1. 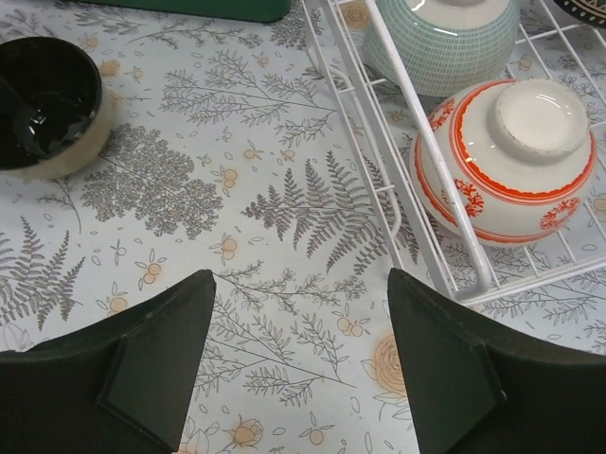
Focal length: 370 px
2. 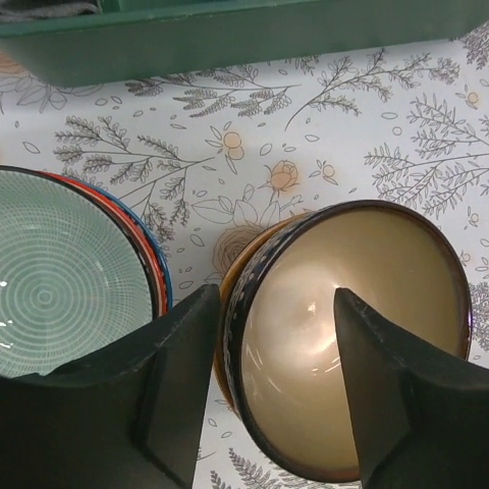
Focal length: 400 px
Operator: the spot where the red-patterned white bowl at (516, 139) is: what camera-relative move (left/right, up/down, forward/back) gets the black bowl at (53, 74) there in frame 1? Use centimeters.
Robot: 31.3 centimetres right, 7.9 centimetres down and 10.6 centimetres back
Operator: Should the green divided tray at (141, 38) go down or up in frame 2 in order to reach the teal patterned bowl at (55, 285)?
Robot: Down
